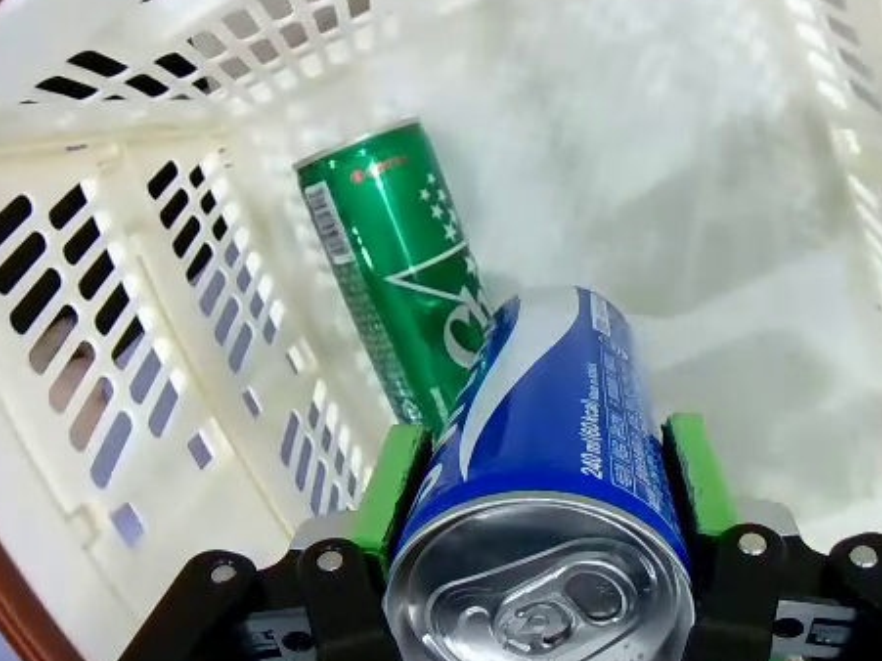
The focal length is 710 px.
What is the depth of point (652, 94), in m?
0.271
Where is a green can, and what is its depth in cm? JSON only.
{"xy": [396, 263], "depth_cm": 24.2}
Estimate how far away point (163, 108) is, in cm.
20.4
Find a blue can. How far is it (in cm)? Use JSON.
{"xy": [546, 509], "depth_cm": 10.1}
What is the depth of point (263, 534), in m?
0.209
